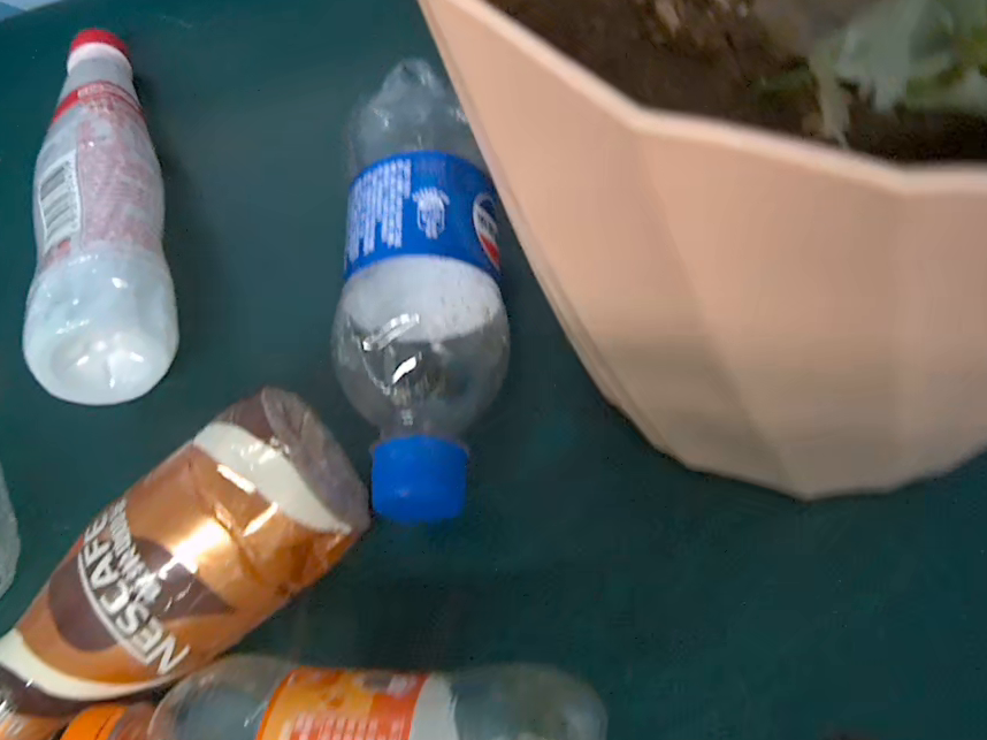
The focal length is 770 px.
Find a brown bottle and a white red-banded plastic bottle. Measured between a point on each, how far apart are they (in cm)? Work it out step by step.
Brown bottle: at (229, 529), depth ≈ 22.6 cm
White red-banded plastic bottle: at (99, 299), depth ≈ 28.1 cm
Difference in the image plane ≈ 9.0 cm
Depth difference = 28.1 - 22.6 = 5.5 cm
Total distance = √(difference in the image plane² + depth difference²) = √(9.0² + 5.5²) = 10.5 cm
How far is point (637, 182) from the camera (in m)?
0.111
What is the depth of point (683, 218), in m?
0.112
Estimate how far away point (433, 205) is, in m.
0.262
